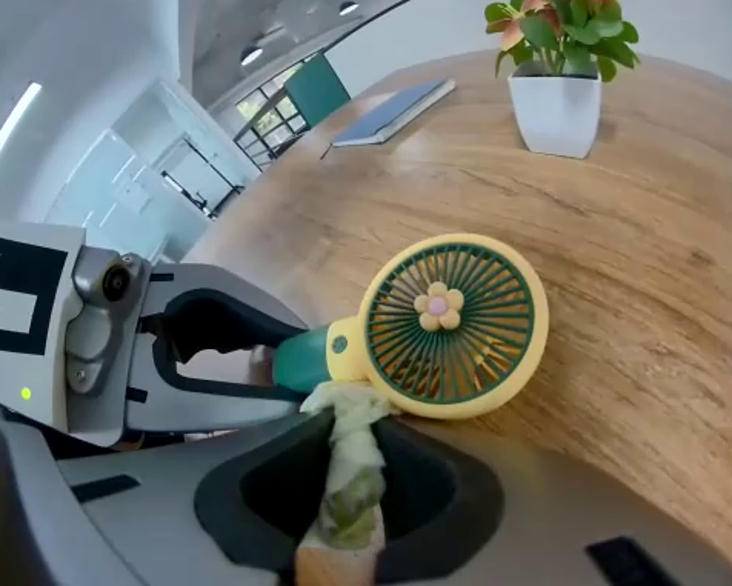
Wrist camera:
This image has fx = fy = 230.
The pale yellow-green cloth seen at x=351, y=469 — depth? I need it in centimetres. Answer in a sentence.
The distance between the lens and the pale yellow-green cloth seen at x=351, y=469 is 8.1 centimeters.
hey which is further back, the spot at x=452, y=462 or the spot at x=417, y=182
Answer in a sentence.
From the camera's viewpoint, the farther of the spot at x=452, y=462 and the spot at x=417, y=182 is the spot at x=417, y=182.
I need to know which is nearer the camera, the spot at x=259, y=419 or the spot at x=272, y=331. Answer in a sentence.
Of the two, the spot at x=259, y=419 and the spot at x=272, y=331, the one nearest the camera is the spot at x=259, y=419.
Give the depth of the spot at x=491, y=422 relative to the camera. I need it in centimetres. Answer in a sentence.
Measured from the camera, the spot at x=491, y=422 is 9.0 centimeters away.
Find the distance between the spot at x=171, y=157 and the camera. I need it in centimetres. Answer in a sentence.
The camera sees the spot at x=171, y=157 at a depth of 349.4 centimeters.
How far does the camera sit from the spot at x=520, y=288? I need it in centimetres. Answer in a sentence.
The camera depth at the spot at x=520, y=288 is 9.4 centimeters.
